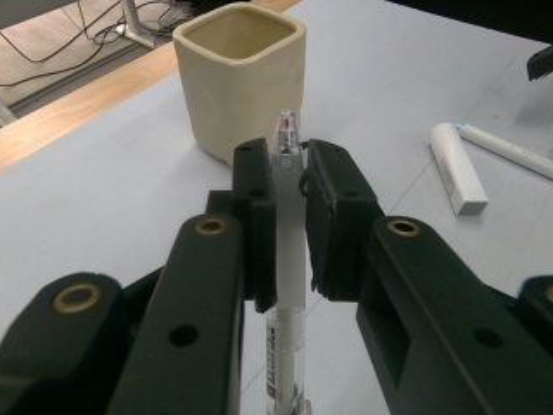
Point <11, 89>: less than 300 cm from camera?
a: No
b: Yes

b: Yes

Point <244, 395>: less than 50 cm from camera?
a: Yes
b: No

a: Yes

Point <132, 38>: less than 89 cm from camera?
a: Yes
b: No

b: No

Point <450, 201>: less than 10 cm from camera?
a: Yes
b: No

b: No

